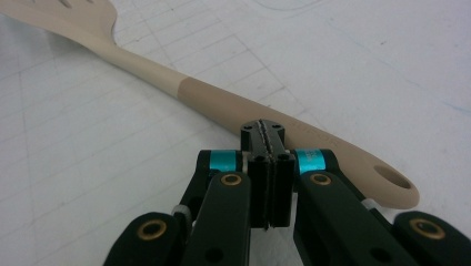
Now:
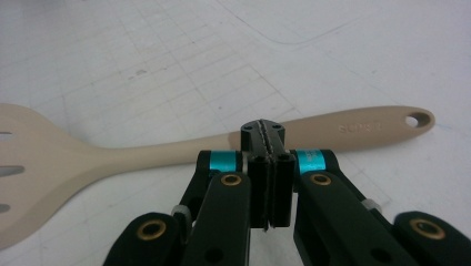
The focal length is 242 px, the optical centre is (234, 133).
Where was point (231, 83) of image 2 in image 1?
[213, 57]
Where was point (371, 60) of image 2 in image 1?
[380, 29]
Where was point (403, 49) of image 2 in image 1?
[421, 14]
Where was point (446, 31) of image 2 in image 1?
out of view
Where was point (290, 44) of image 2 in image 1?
[284, 10]
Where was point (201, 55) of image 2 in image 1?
[180, 25]
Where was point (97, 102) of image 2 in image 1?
[57, 80]
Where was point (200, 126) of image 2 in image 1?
[172, 109]
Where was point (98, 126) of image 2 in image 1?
[56, 109]
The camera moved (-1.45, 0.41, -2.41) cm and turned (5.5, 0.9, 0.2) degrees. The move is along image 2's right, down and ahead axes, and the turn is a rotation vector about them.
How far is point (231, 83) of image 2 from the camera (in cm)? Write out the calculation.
Match in image 1: (213, 57)
Lens distortion: small
With the camera's turn undone = (213, 57) rotated by (-5.5, -0.9, -0.2) degrees = (210, 82)
Shift in x = 210 - 231 = -21 px
Pixels from centre = 210 - 234 = -24 px
Depth = (focal length × move right - pixels from centre × move ahead) / shift = (242 × (-1.45) - (-24) × (-2.41)) / (-21) = (-350.9 - 57.84) / (-21) = -408.74 / (-21) = 19.5 cm
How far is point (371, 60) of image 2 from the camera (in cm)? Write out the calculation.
Match in image 1: (380, 29)
Lens distortion: small
With the camera's turn undone = (380, 29) rotated by (-5.5, -0.9, -0.2) degrees = (370, 56)
Shift in y = 56 - 60 = -4 px, too small to triangulate
Estimated depth ≈ 18.6 cm
